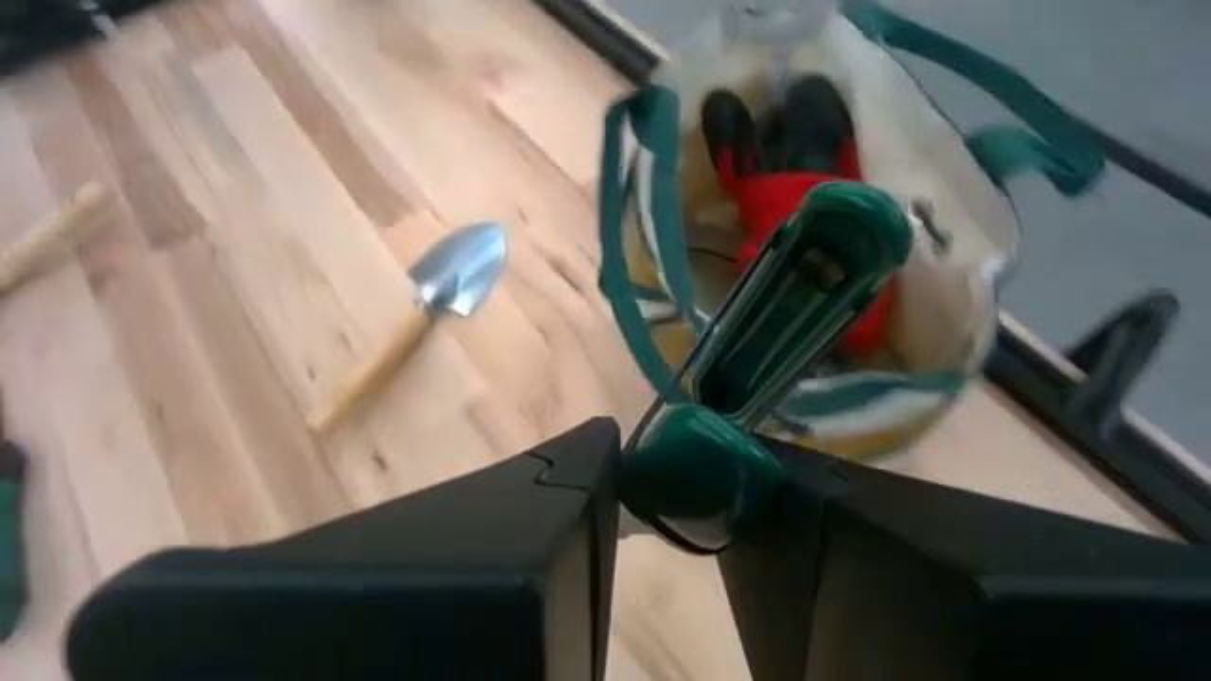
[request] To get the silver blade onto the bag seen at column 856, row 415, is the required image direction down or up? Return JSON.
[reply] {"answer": "down"}
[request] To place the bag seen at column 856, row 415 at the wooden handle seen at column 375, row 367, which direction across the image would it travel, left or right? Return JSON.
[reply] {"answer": "left"}
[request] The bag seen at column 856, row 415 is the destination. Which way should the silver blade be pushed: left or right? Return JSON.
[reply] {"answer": "right"}
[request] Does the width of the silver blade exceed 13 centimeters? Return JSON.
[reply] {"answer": false}
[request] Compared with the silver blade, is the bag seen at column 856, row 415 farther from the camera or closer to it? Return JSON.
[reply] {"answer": "closer"}
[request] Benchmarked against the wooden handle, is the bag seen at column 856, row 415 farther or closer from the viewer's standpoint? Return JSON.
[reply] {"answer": "closer"}
